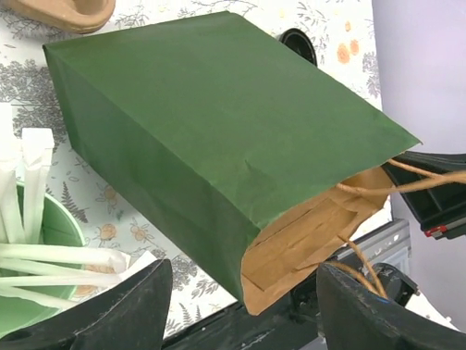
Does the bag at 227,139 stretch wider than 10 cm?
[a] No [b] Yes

b

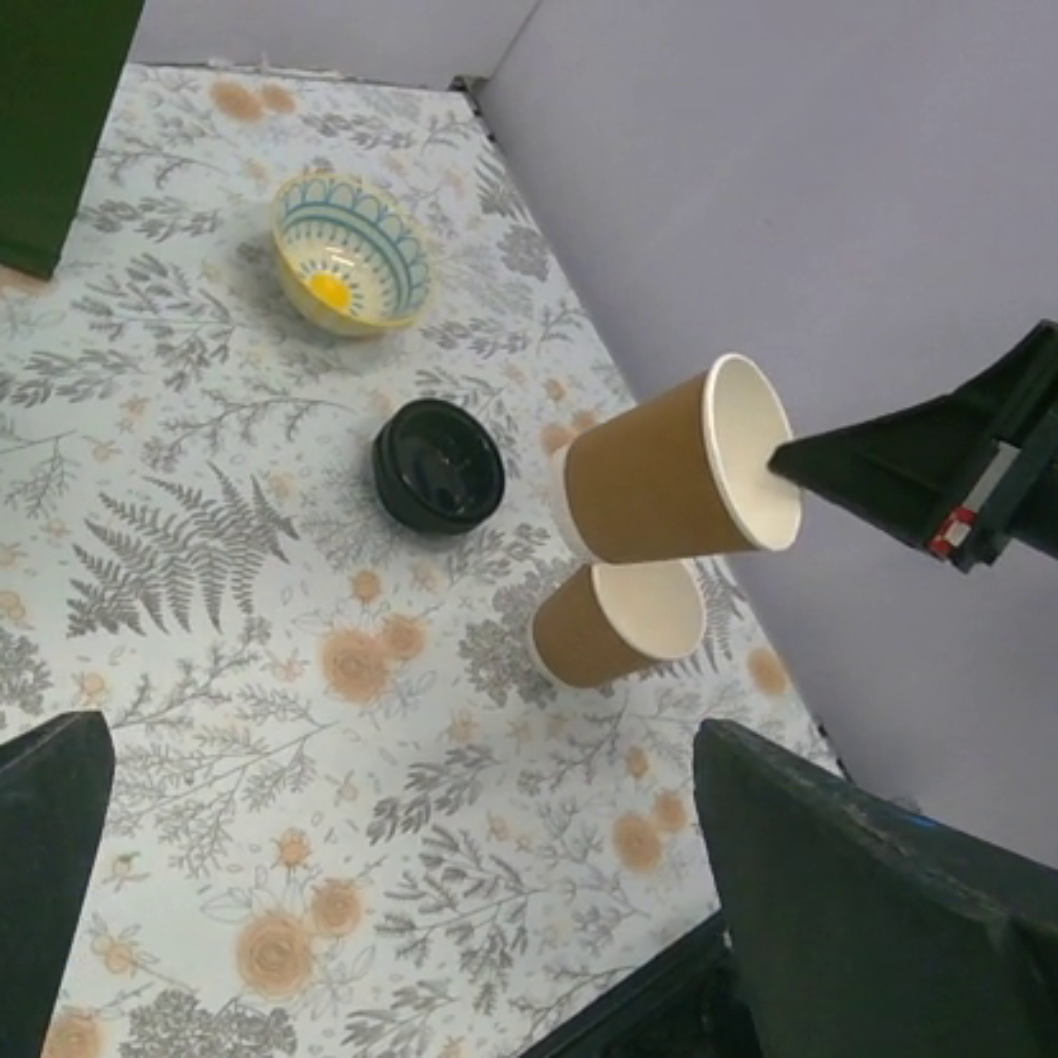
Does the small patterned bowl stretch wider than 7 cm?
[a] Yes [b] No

a

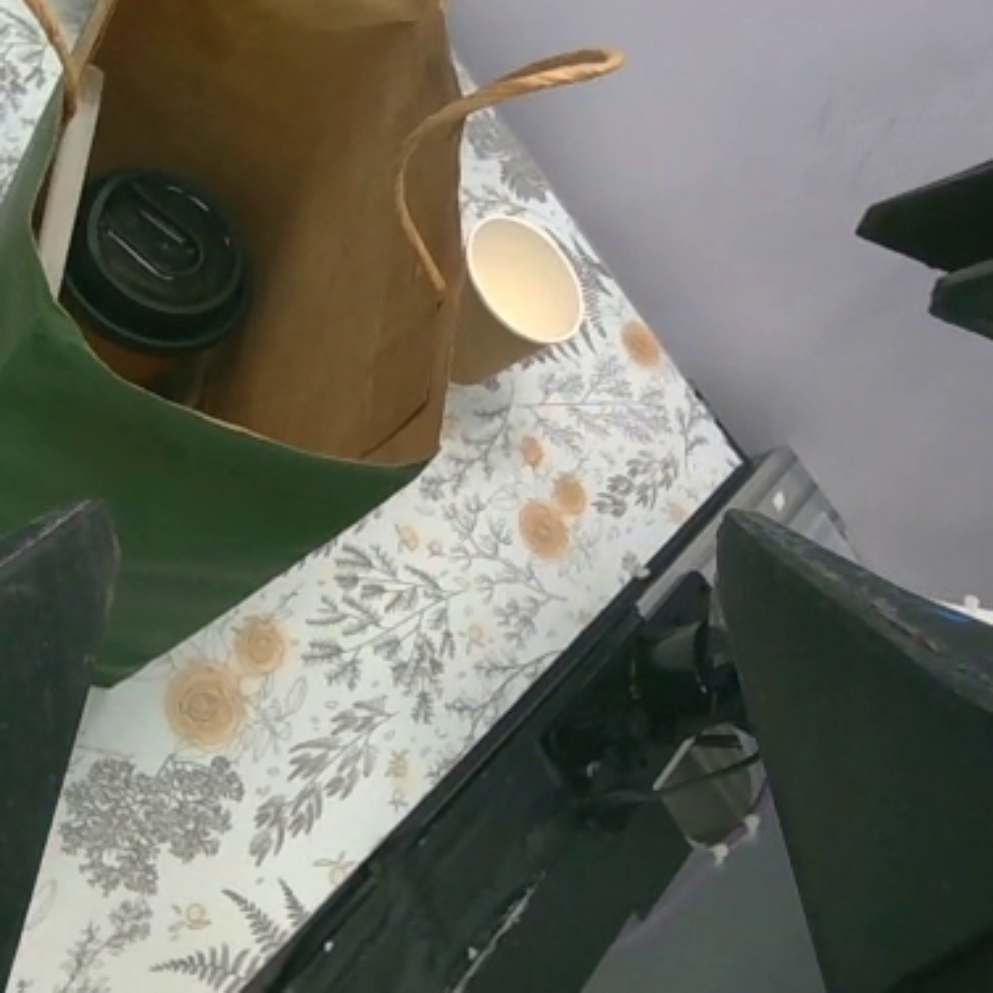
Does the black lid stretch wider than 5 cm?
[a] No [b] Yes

b

